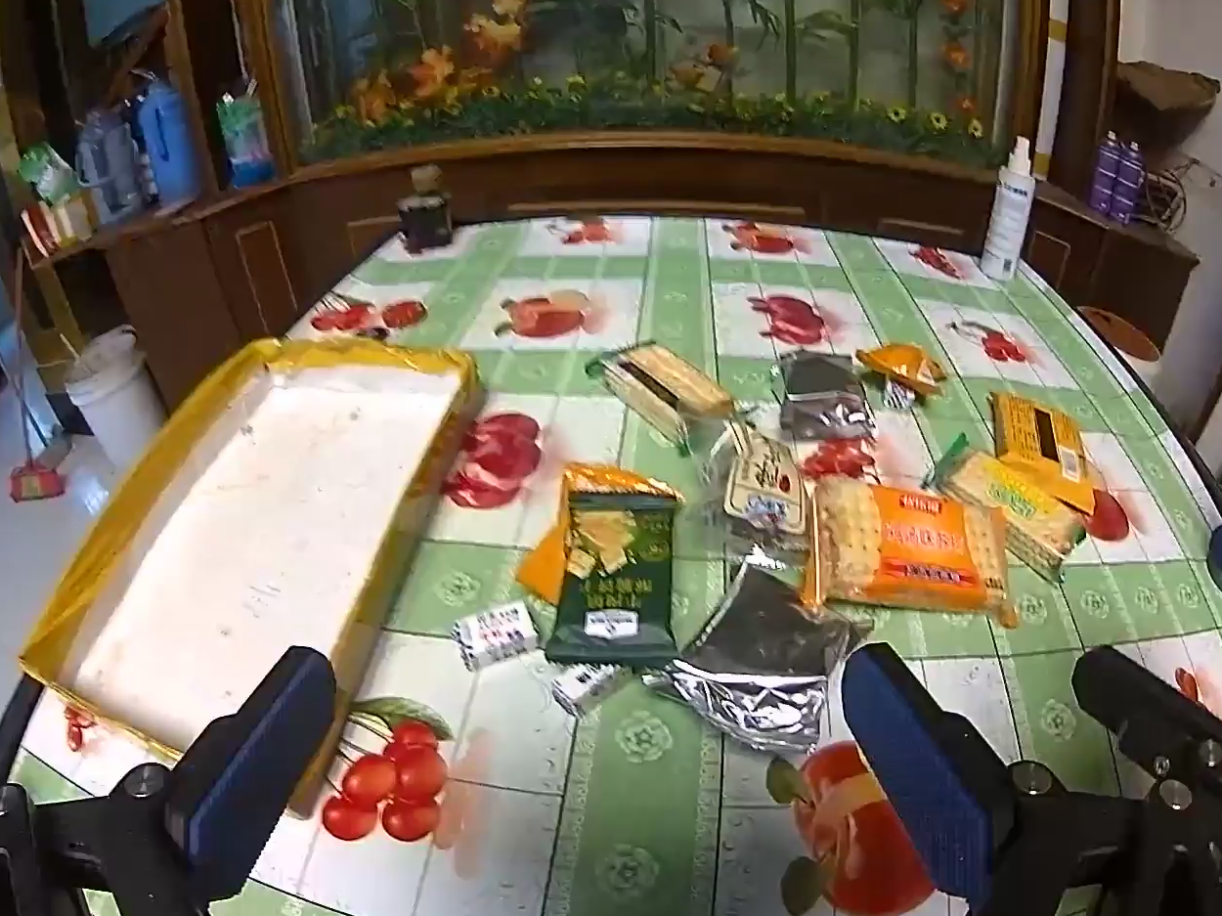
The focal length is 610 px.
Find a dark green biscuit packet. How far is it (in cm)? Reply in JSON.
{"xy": [614, 607], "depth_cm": 24.3}
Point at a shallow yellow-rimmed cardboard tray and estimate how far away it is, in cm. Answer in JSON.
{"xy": [157, 567], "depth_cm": 29.8}
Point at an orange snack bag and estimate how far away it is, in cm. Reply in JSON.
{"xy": [891, 545], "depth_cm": 25.0}
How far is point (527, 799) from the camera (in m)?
0.210
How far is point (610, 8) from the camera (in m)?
1.012
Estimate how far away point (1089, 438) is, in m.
0.348
